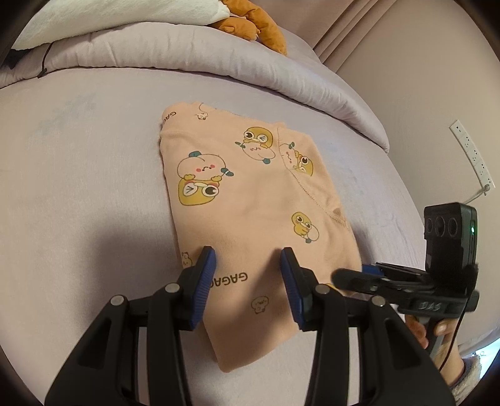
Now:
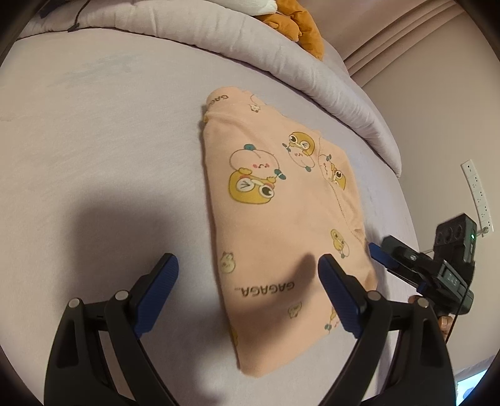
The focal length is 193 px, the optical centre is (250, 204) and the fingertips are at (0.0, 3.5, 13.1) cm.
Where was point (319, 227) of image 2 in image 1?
[275, 215]
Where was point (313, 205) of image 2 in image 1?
[270, 195]
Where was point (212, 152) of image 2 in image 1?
[166, 166]
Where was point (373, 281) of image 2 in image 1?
[354, 259]
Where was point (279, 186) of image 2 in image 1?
[225, 183]
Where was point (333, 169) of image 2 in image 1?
[298, 156]
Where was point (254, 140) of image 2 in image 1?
[199, 146]
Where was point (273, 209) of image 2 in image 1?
[218, 206]
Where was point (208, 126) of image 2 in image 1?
[161, 144]
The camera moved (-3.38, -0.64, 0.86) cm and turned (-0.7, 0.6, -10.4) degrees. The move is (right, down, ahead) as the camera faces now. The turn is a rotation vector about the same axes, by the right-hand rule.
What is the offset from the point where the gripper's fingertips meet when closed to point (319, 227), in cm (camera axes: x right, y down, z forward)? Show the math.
Same point in image 1: (275, 215)
Lens distortion: small
With the camera's turn undone = (275, 215) rotated by (0.7, -0.6, 10.4) degrees = (271, 217)
Disparity in x = 271 - 319 = -48 px
Pixels from centre = 271 - 250 = 21 px
Depth = (focal length * move right - pixels from centre * move ahead) / disparity = (193 * (-3.38) - 21 * 0.86) / (-48) = (-652.34 - 18.06) / (-48) = -670.4 / (-48) = 14.0 cm
Right of the camera ≈ 5.3 cm
Down from the camera ≈ 1.7 cm
Offset = (right, down, depth) - fingertips = (5.3, 1.7, 14.0) - (0.0, 3.5, 13.1) = (5.3, -1.8, 0.9) cm
Is that point where the fingertips would close? no
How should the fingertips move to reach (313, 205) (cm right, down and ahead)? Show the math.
Same point in image 1: (270, 195)
Lens distortion: small
With the camera's turn undone = (270, 195) rotated by (0.7, -0.6, 10.4) degrees = (269, 196)
Disparity in x = 269 - 313 = -44 px
Pixels from centre = 269 - 250 = 19 px
Depth = (focal length * move right - pixels from centre * move ahead) / disparity = (193 * (-3.38) - 19 * 0.86) / (-44) = (-652.34 - 16.34) / (-44) = -668.68 / (-44) = 15.2 cm
Right of the camera = (x - centre x) * depth / focal length = (313 - 250) * 15.2 / 193 = 5.0 cm
Down from the camera = (y - centre y) * depth / focal length = (205 - 204) * 15.2 / 193 = 0.1 cm
Offset = (right, down, depth) - fingertips = (5.0, 0.1, 15.2) - (0.0, 3.5, 13.1) = (5.0, -3.4, 2.1) cm
Is that point where the fingertips would close? no
